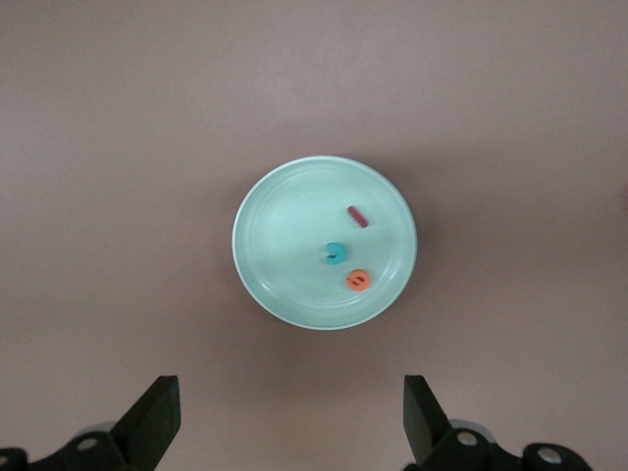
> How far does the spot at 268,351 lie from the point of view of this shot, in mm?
482 millimeters
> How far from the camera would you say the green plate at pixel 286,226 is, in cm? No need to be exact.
42 centimeters
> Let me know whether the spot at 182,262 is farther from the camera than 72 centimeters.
Nope
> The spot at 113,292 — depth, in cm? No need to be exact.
47 centimeters
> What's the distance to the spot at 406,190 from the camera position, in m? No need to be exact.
0.41 meters
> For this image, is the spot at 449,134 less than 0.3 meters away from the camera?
Nope
